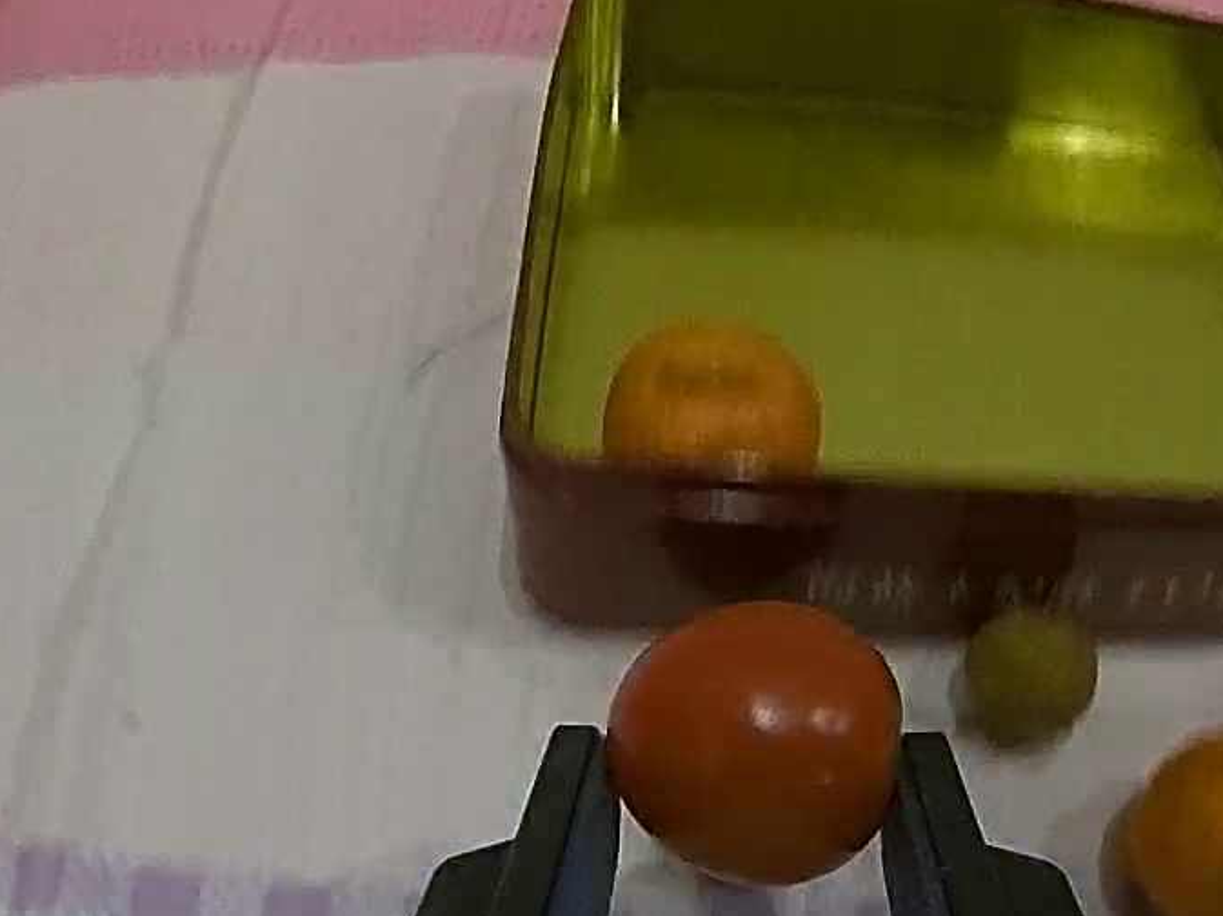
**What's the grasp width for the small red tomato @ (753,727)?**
0.029 m

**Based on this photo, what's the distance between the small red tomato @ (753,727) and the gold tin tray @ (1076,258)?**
0.220 m

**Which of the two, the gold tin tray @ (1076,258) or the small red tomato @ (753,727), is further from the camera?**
the gold tin tray

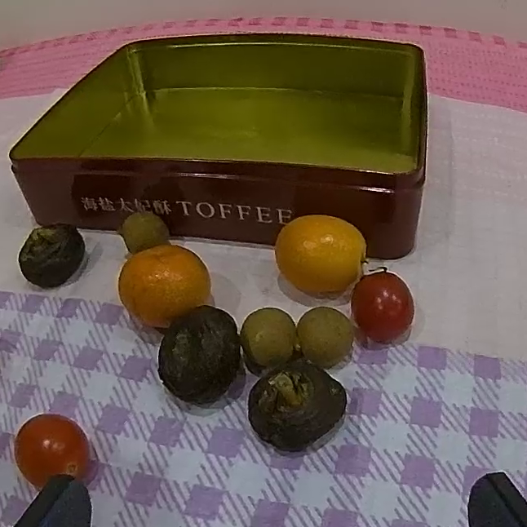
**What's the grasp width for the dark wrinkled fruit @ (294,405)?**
0.035 m

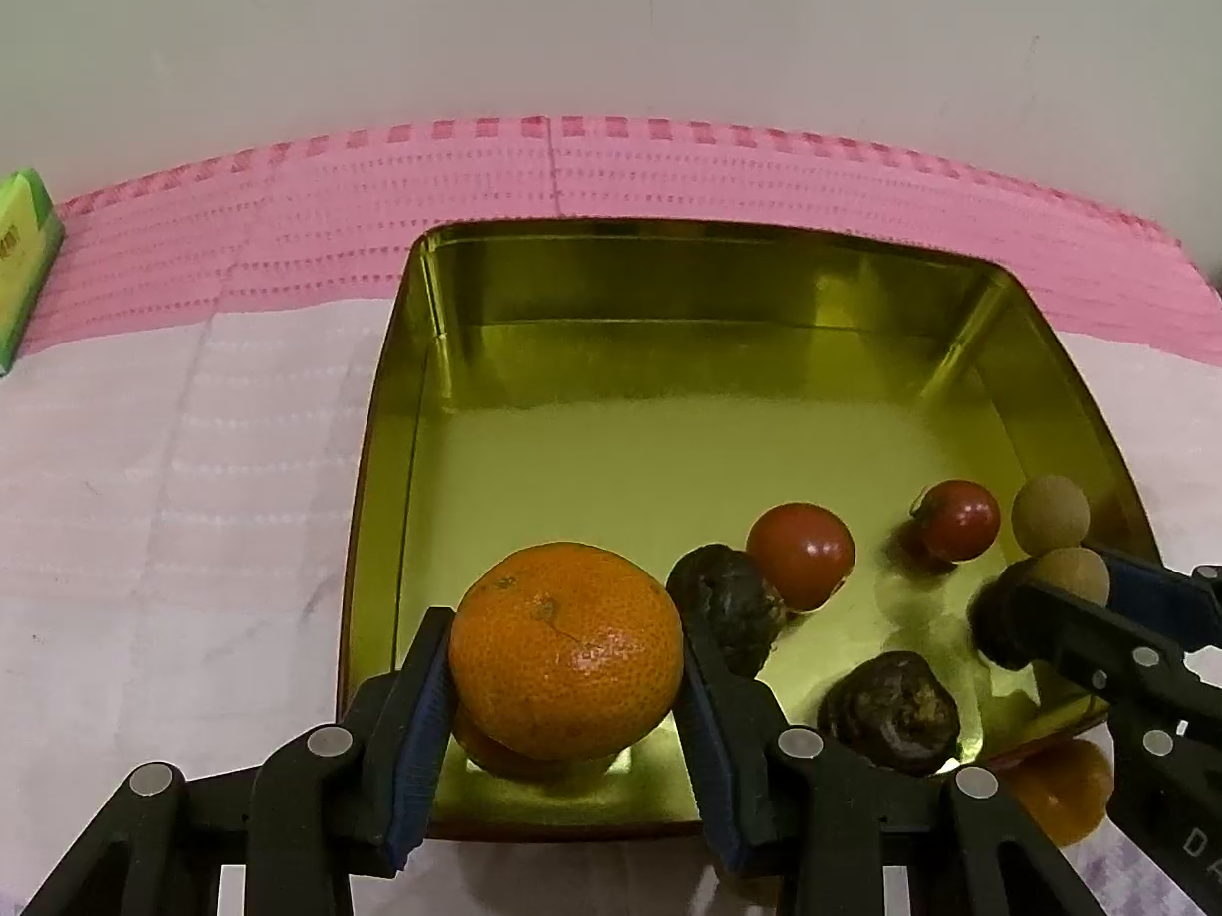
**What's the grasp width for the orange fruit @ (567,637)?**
0.040 m

